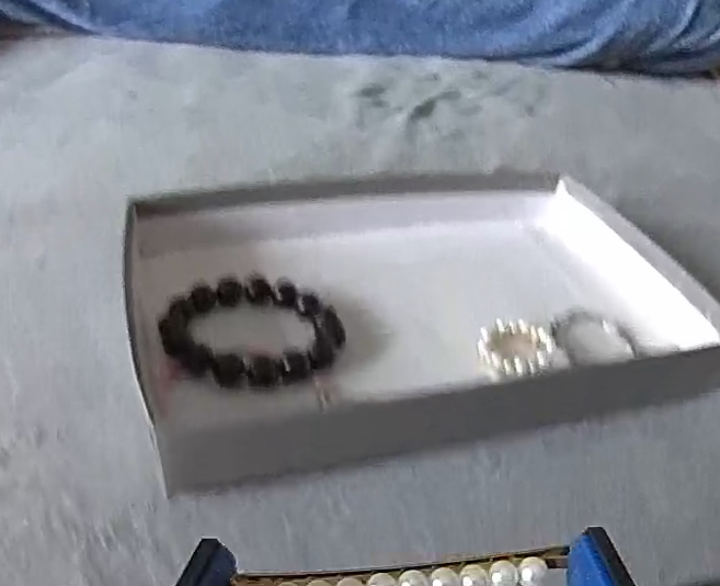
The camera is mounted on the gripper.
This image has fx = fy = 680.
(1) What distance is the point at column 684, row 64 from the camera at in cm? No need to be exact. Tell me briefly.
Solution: It's about 96 cm away.
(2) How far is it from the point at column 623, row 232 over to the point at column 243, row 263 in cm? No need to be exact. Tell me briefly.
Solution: My estimate is 23 cm.
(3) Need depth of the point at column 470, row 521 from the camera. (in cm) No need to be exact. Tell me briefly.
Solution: It's 25 cm away.
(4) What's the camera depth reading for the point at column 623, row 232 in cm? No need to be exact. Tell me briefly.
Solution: I'd estimate 41 cm.
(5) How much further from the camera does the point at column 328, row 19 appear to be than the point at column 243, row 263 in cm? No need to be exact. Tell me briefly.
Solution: That's about 49 cm.
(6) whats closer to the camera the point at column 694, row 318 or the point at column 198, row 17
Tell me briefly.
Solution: Going with the point at column 694, row 318.
